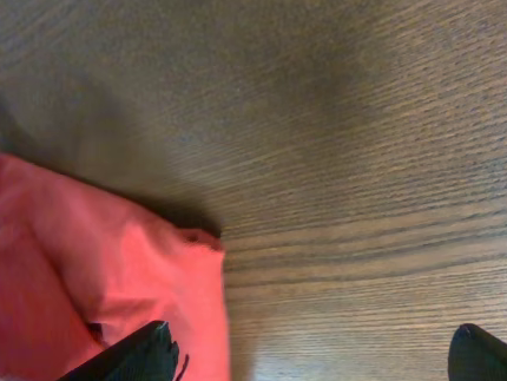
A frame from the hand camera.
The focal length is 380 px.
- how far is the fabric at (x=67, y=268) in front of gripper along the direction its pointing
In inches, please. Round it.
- ~4 inches
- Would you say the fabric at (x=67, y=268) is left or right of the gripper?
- left
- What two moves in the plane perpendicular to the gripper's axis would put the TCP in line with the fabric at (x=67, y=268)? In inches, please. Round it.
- 6 inches left and 2 inches down
